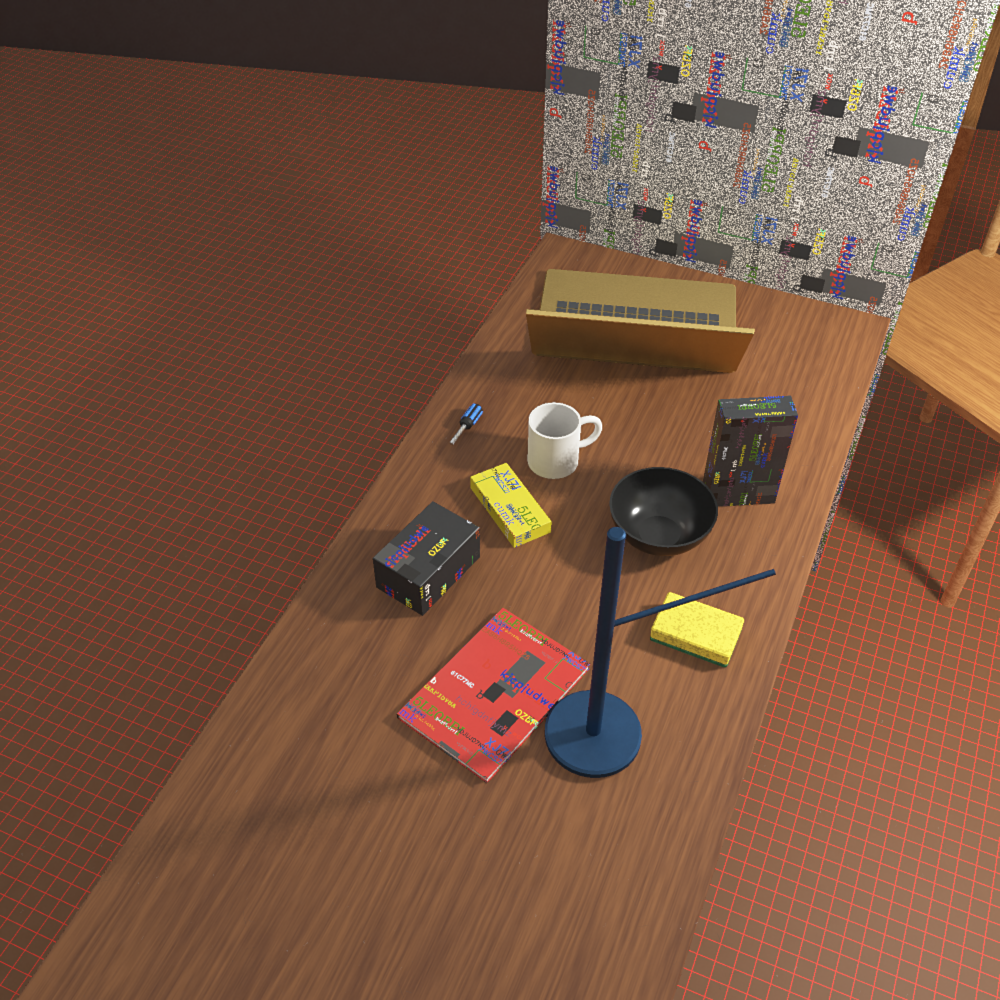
estimated depth of point (902, 934) ... 1.88 metres
depth at the bowl located at (663, 510) ... 1.61 metres
closest between the screwdriver located at (468, 420) and the sponge located at (697, 630) ... The sponge
point (353, 828) depth (from camera) ... 1.30 metres
spatial distance the sponge located at (697, 630) to the screwdriver located at (468, 420) ... 0.48 metres
viewer distance to point (905, 359) ... 2.13 metres
